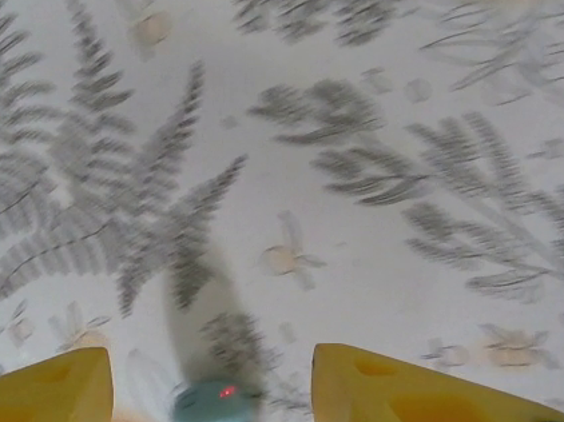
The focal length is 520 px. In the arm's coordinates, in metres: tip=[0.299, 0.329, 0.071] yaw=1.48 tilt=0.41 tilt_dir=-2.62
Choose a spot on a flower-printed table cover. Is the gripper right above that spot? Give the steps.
Flower-printed table cover: pixel (194, 112)
Where the gripper would land: (259, 276)
Offset right in the image ≈ -0.017 m
Offset up in the image ≈ 0.047 m
Image right, in the arm's axes = (cos(yaw), sin(yaw)) = (cos(1.48), sin(1.48)) = (0.091, 0.996)
Image up, in the arm's axes = (-sin(yaw), cos(yaw)) = (-0.996, 0.091)
Move = offset right × image right + offset up × image up = -0.017 × (0.091, 0.996) + 0.047 × (-0.996, 0.091) = (-0.048, -0.013) m
Target = tip + move = (0.299, 0.329) + (-0.048, -0.013) = (0.251, 0.316) m
Length of the move = √((-0.048)² + (-0.013)²) = 0.050 m
Lined up (within 0.02 m)? 0.050 ≥ 0.02, so no
